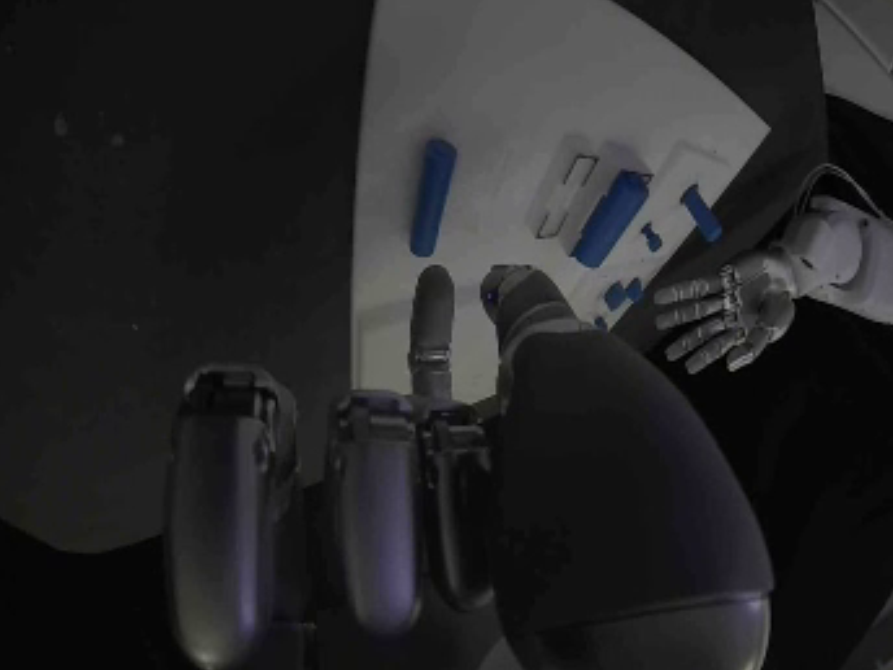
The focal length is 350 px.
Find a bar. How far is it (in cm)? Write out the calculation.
Pixel: (434, 190)
Opposite edges: (419, 256), (443, 142)
Apparent span = sqrt((443 - 419)**2 + (256 - 142)**2) = 116 px
Actual span ~ 4.8 cm
Distance = focal length * actual span / apparent span = 350 * 4.8 / 116 = 14.5 cm
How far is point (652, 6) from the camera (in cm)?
12.7
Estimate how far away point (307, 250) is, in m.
0.154
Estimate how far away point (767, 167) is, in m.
0.341
